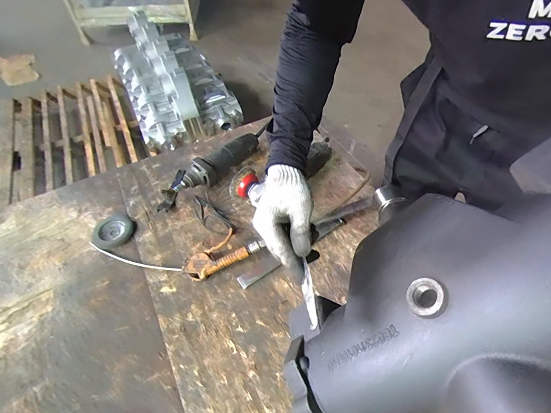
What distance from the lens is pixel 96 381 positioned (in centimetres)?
49.6

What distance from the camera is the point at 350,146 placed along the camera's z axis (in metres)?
1.577

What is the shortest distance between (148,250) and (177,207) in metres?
0.128

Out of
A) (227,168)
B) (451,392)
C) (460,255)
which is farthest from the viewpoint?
(227,168)

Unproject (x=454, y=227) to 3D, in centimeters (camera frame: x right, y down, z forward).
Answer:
(20.4, 2.4, 33.8)

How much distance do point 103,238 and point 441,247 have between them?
2.245 ft

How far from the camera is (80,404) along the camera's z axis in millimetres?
476

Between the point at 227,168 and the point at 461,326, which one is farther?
the point at 227,168

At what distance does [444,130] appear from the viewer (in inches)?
20.49

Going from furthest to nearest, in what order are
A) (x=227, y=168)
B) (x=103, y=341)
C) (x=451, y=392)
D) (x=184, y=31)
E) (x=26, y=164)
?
1. (x=184, y=31)
2. (x=26, y=164)
3. (x=227, y=168)
4. (x=103, y=341)
5. (x=451, y=392)

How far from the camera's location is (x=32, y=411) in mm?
473

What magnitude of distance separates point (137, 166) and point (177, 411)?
609 millimetres

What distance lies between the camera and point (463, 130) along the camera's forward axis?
50.1 centimetres

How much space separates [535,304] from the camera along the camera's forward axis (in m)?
0.253

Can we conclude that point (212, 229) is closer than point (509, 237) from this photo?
No

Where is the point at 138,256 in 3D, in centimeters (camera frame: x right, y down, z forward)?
(-30.0, 11.1, 65.0)

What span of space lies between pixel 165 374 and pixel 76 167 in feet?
4.852

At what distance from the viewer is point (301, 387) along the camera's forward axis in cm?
36.7

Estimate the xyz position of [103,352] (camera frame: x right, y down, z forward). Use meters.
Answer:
(-0.305, 0.259, 0.527)

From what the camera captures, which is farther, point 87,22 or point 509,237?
point 87,22

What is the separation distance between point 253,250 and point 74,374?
0.371 metres

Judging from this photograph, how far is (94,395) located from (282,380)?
1.010 ft

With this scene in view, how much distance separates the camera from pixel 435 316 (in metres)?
0.297
